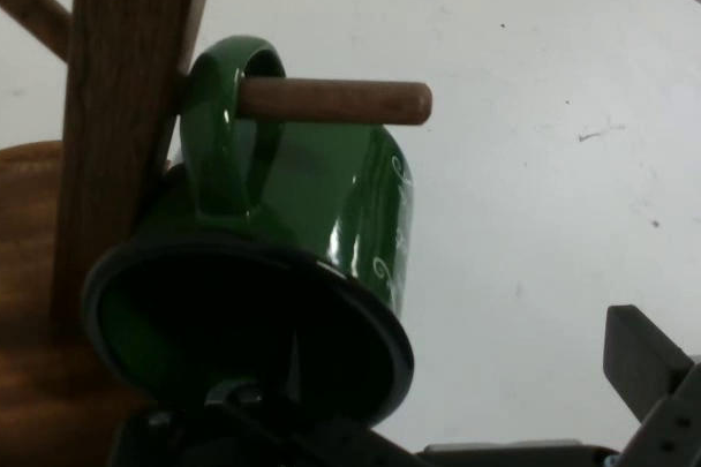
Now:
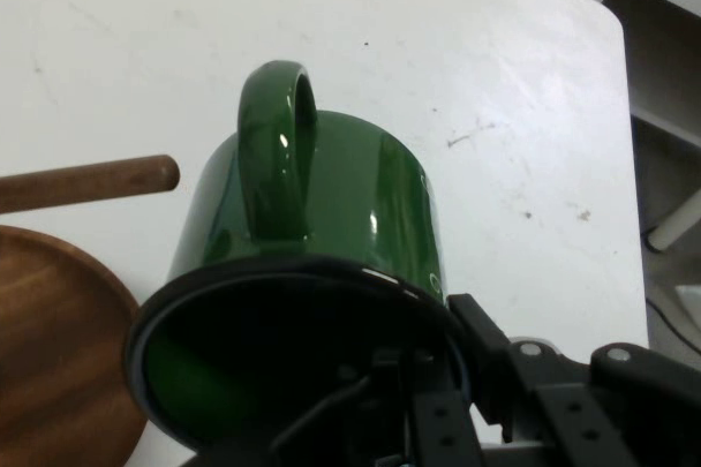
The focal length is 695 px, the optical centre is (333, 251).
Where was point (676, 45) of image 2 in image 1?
out of view
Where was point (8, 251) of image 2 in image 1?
hidden
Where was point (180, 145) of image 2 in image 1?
hidden
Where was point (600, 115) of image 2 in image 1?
out of view
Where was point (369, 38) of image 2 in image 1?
[506, 21]
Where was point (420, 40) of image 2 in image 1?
[556, 31]
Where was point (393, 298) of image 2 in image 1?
moved
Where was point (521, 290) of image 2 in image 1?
[645, 298]
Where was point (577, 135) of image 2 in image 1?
out of view
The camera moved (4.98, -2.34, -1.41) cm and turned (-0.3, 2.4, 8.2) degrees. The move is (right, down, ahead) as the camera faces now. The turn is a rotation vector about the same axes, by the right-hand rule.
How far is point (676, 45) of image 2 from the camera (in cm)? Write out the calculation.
Match in image 1: out of view, so can't triangulate
Estimated depth: about 181.6 cm
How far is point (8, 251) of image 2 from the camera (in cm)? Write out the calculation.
Match in image 1: hidden, so can't triangulate
Estimated depth: about 29.7 cm
